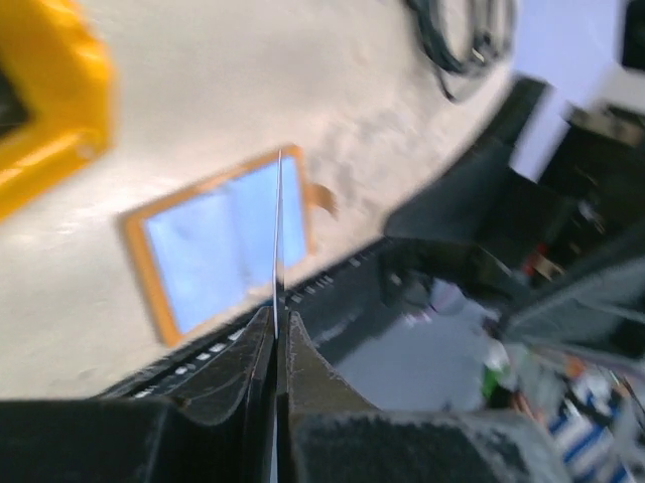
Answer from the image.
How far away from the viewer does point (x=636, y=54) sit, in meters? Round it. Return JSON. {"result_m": 0.22}
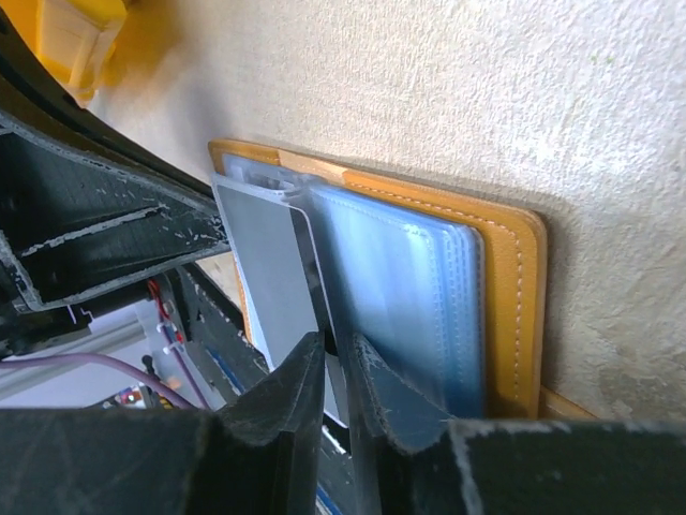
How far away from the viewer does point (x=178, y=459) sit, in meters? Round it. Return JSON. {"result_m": 0.03}
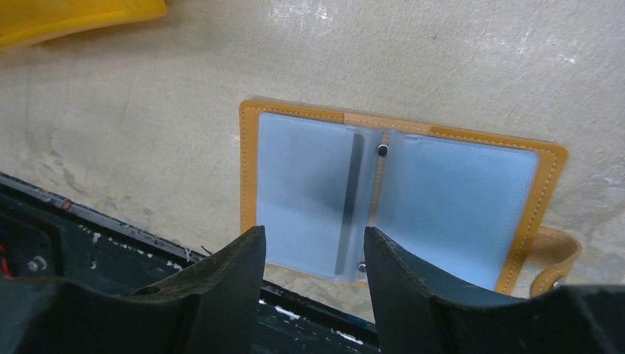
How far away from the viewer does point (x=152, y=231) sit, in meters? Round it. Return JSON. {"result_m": 0.24}
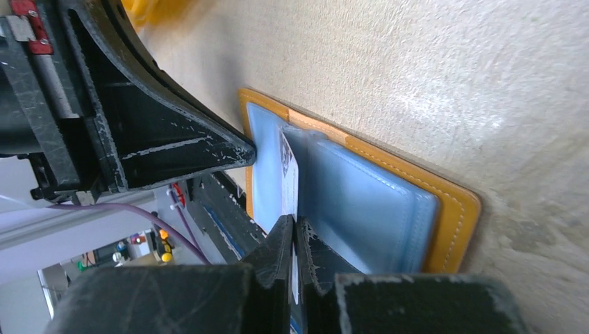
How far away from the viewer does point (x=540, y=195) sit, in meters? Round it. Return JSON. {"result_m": 0.08}
